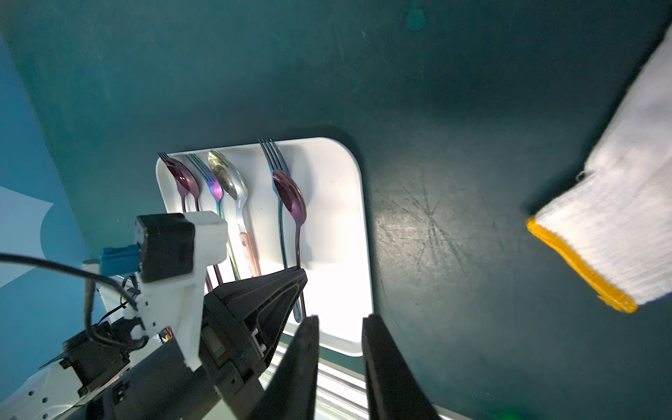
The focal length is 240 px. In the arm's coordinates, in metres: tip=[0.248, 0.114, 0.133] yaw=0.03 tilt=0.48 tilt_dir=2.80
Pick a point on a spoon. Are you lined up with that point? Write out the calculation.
Spoon: at (227, 175)
Where the gripper would land: (405, 226)
Error right in the image ≈ -0.190 m
Error up in the image ≈ 0.028 m
Image right, in the arm's axes = (cos(yaw), sin(yaw)) = (cos(0.03), sin(0.03)) = (1.000, 0.030)
Image up, in the arm's axes = (-sin(yaw), cos(yaw)) = (-0.030, 1.000)
Move = error right * image right + error up * image up = -0.190 * (1.000, 0.030) + 0.028 * (-0.030, 1.000) = (-0.191, 0.022) m
New position = tip + move = (0.248, 0.114) + (-0.191, 0.022) = (0.057, 0.136) m
Length of the move = sqrt((-0.191)^2 + 0.022^2) = 0.192 m
Lined up (within 0.02 m)? 0.192 >= 0.02, so no
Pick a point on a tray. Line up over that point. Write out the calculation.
Tray: at (320, 162)
Where the gripper would land: (405, 226)
Error right in the image ≈ -0.081 m
Error up in the image ≈ 0.046 m
Image right, in the arm's axes = (cos(yaw), sin(yaw)) = (cos(0.03), sin(0.03)) = (1.000, 0.030)
Image up, in the arm's axes = (-sin(yaw), cos(yaw)) = (-0.030, 1.000)
Move = error right * image right + error up * image up = -0.081 * (1.000, 0.030) + 0.046 * (-0.030, 1.000) = (-0.082, 0.044) m
New position = tip + move = (0.248, 0.114) + (-0.082, 0.044) = (0.166, 0.158) m
Length of the move = sqrt((-0.082)^2 + 0.044^2) = 0.093 m
Lined up already (within 0.02 m)? 0.093 >= 0.02, so no
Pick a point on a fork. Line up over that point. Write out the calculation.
Fork: at (271, 152)
Where the gripper would land: (405, 226)
Error right in the image ≈ -0.131 m
Error up in the image ≈ 0.054 m
Image right, in the arm's axes = (cos(yaw), sin(yaw)) = (cos(0.03), sin(0.03)) = (1.000, 0.030)
Image up, in the arm's axes = (-sin(yaw), cos(yaw)) = (-0.030, 1.000)
Move = error right * image right + error up * image up = -0.131 * (1.000, 0.030) + 0.054 * (-0.030, 1.000) = (-0.133, 0.050) m
New position = tip + move = (0.248, 0.114) + (-0.133, 0.050) = (0.115, 0.164) m
Length of the move = sqrt((-0.133)^2 + 0.050^2) = 0.142 m
Lined up already (within 0.02 m)? 0.142 >= 0.02, so no
